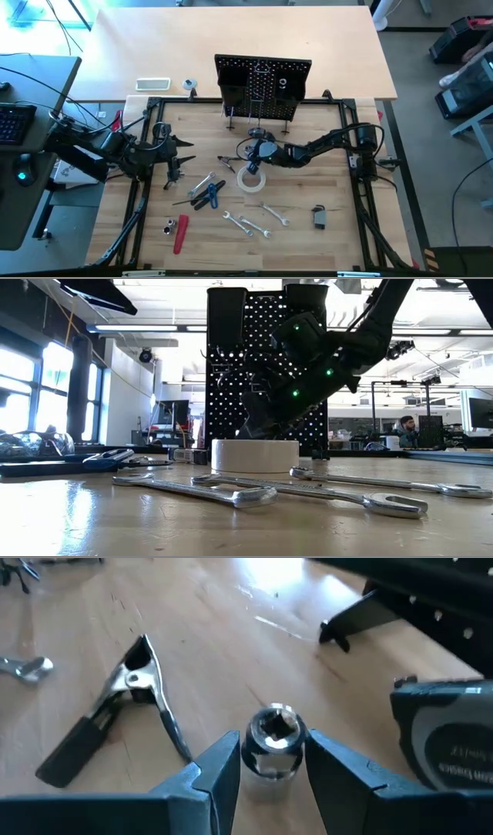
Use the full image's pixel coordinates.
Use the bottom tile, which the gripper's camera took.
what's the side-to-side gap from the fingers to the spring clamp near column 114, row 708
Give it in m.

0.096 left

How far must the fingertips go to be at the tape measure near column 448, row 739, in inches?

2.7

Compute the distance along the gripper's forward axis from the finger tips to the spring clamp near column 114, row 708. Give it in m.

0.046

